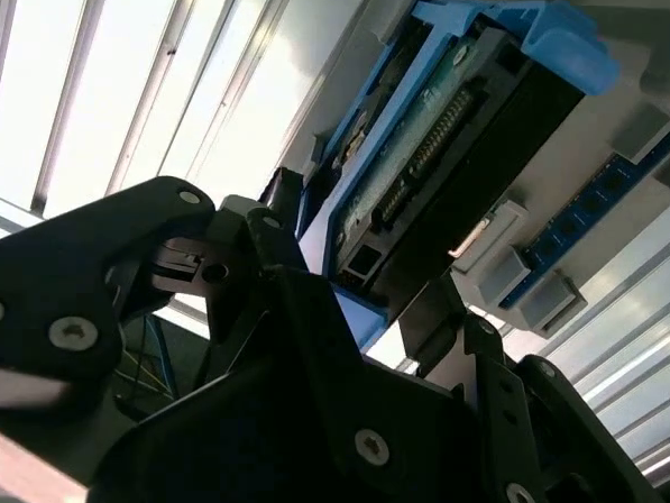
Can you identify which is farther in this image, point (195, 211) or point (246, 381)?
point (195, 211)

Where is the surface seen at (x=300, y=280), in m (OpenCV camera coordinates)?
(-0.007, 0.006, 0.094)

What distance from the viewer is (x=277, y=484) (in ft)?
0.206

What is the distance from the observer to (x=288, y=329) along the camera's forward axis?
0.083 m

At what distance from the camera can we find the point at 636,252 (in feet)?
0.938

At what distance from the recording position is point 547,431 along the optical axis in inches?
4.20

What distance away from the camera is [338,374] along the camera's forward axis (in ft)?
0.249

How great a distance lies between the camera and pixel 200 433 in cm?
6.3

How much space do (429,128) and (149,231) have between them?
6.6 centimetres

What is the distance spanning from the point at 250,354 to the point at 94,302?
3.5 cm

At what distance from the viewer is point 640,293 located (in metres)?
0.303

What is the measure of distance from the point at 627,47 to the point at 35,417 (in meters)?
0.162

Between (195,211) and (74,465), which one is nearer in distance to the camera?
(74,465)

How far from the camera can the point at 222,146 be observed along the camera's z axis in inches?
10.18

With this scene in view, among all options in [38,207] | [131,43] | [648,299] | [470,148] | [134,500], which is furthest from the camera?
[648,299]

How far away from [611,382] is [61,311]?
1.283 ft

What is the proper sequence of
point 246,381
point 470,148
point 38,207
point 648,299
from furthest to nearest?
1. point 648,299
2. point 38,207
3. point 470,148
4. point 246,381

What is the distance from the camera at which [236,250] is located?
0.347 ft

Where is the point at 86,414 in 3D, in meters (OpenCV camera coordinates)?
(-0.036, 0.024, 0.063)

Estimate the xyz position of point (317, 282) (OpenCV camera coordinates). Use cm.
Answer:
(-0.4, 0.7, 9.7)

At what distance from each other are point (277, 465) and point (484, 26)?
104 millimetres

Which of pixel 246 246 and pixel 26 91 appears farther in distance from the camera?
pixel 26 91

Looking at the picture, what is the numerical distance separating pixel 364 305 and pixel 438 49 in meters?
0.074
